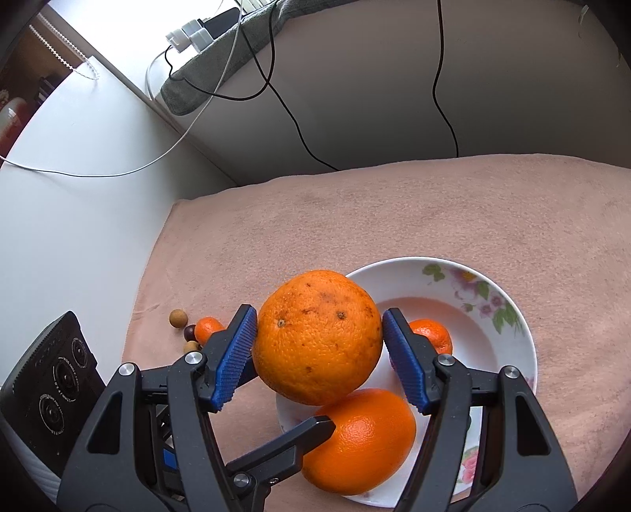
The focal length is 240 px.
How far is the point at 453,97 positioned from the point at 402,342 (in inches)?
12.62

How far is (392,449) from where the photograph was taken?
0.282 feet

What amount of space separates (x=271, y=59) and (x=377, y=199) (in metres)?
0.25

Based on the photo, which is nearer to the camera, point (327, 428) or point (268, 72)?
point (327, 428)

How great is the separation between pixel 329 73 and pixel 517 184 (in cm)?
26.2

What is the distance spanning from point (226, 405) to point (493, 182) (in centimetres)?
33.4

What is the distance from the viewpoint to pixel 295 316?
10.7cm

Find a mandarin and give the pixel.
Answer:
(431, 335)

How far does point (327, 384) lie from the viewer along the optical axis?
94 millimetres

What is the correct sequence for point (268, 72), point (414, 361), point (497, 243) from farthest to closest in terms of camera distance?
point (268, 72) → point (497, 243) → point (414, 361)

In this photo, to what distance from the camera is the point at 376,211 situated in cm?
21.7

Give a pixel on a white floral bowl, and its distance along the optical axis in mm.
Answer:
(508, 311), 108 mm

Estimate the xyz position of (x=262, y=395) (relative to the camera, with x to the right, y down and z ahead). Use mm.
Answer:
(-50, 134, 189)

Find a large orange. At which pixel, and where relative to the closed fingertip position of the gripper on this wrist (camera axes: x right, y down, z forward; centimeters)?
(318, 336), offset (-0.1, 0.2, -2.9)

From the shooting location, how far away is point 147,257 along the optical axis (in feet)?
1.26

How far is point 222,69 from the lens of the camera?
0.27m

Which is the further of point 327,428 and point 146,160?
point 146,160

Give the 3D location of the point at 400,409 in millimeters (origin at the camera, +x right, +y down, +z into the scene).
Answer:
(45, 87, 105)

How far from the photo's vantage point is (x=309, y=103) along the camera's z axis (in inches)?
12.35

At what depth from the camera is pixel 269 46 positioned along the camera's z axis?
0.766ft
